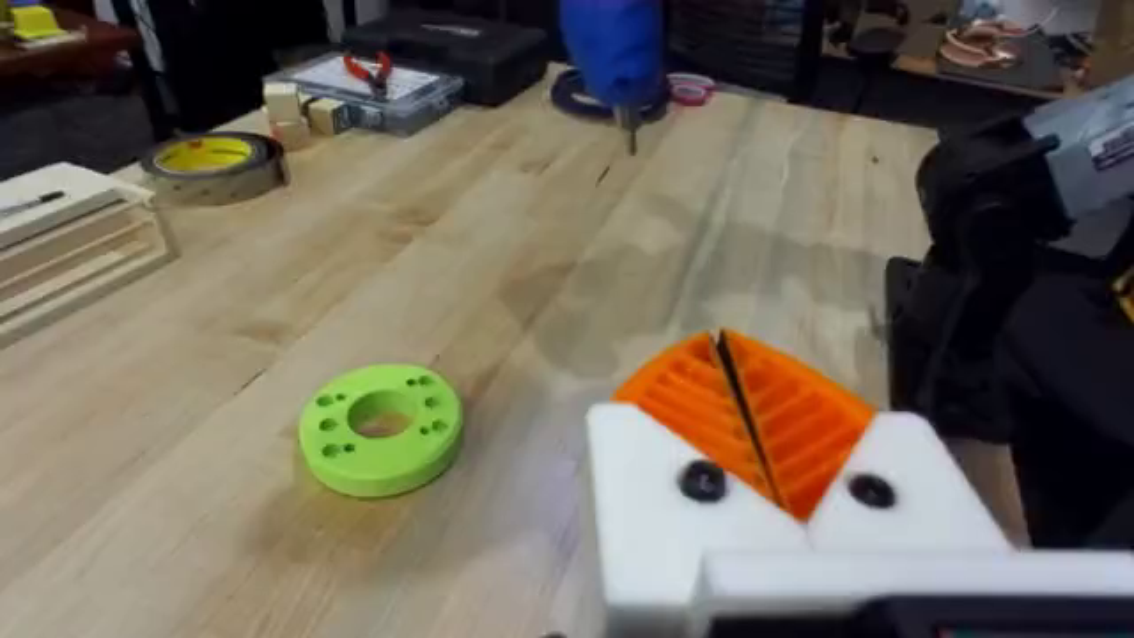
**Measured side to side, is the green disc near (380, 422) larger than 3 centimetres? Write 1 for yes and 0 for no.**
1

